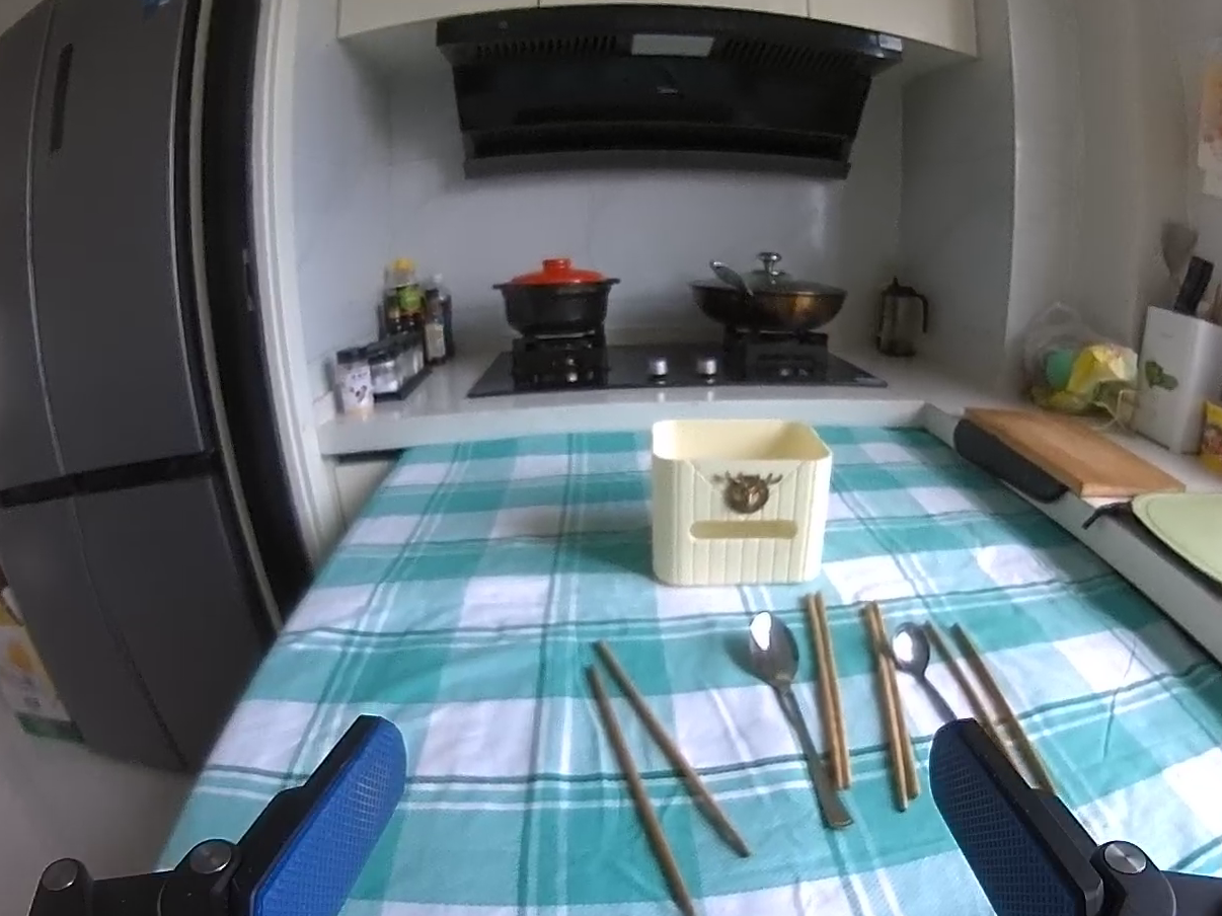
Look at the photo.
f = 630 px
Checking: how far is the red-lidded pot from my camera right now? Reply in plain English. Estimated at 1.094 m.
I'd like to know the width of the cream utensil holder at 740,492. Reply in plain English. I'd estimate 0.158 m.
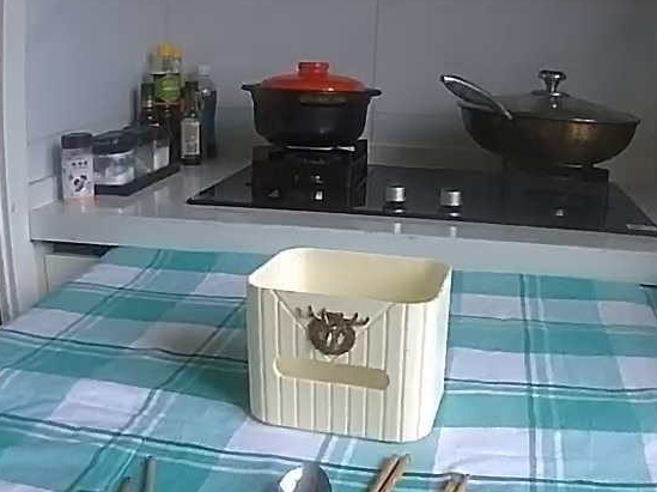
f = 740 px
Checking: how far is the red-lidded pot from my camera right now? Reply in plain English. Estimated at 1.224 m.
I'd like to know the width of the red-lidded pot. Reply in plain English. I'd estimate 0.207 m.
